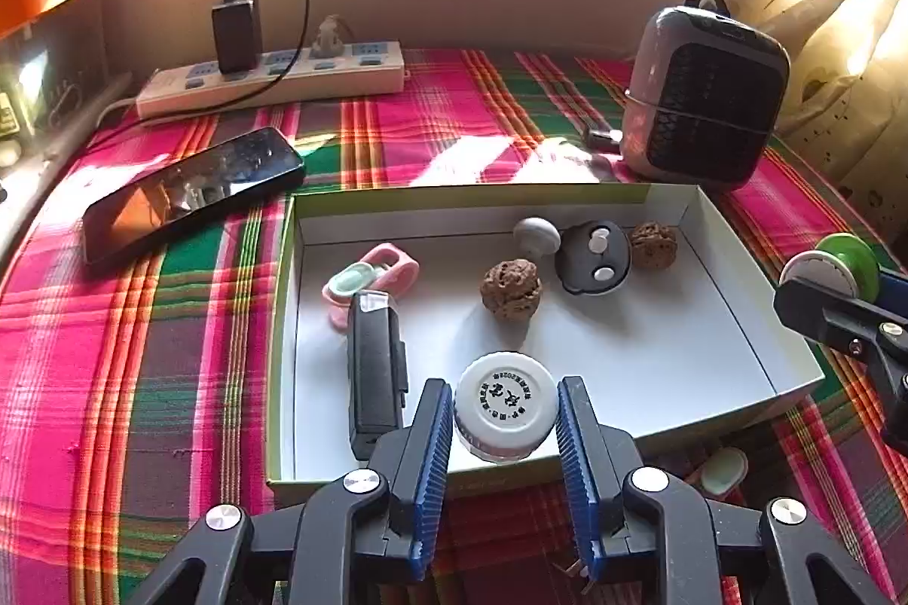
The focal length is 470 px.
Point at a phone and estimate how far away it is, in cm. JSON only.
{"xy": [236, 174], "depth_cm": 26.0}
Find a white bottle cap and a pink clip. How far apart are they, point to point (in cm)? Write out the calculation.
White bottle cap: pixel (503, 392), depth ≈ 11.4 cm
Pink clip: pixel (398, 273), depth ≈ 21.2 cm
Gap across the image ≈ 5.7 cm
Depth gap = 21.2 - 11.4 = 9.8 cm
Straight-line distance = √(gap across the image² + depth gap²) = √(5.7² + 9.8²) = 11.3 cm
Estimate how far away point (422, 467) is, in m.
0.083
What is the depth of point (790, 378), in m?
0.203
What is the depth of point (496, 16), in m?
0.485
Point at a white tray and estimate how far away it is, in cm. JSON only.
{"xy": [688, 351], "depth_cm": 22.6}
